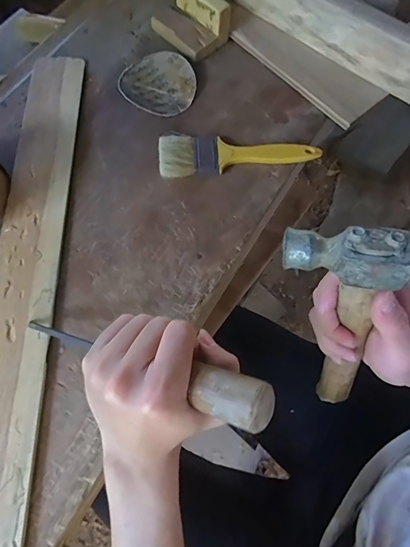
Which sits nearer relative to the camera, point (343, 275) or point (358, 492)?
point (343, 275)

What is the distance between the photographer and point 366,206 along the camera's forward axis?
3.864ft

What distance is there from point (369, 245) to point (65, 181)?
12.40 inches

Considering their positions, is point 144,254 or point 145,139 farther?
point 145,139

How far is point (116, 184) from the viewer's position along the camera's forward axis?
0.405 metres

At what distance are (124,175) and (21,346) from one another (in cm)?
20.8

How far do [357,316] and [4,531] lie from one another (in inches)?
12.91

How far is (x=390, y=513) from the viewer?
0.399 meters

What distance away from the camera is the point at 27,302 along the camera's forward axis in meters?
0.353

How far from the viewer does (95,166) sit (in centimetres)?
40.8

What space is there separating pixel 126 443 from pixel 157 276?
0.531 ft

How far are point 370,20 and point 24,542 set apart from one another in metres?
0.590

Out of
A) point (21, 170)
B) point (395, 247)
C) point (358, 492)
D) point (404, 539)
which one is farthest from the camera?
point (358, 492)

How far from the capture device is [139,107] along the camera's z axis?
0.416 m

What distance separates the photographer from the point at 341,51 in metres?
0.422

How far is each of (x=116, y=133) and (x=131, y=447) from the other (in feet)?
1.074

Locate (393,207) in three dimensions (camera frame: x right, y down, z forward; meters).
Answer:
(0.588, -0.210, 1.180)

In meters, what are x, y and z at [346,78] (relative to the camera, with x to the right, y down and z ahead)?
(0.165, -0.229, 0.433)

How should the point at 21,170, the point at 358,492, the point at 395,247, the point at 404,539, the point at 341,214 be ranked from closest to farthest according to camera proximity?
the point at 395,247
the point at 404,539
the point at 21,170
the point at 358,492
the point at 341,214

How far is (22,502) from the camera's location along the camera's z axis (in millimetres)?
304

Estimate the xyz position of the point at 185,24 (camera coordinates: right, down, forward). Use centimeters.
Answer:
(-2.4, -30.6, 44.7)

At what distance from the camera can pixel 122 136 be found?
41.7 centimetres

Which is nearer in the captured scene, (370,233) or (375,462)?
(370,233)
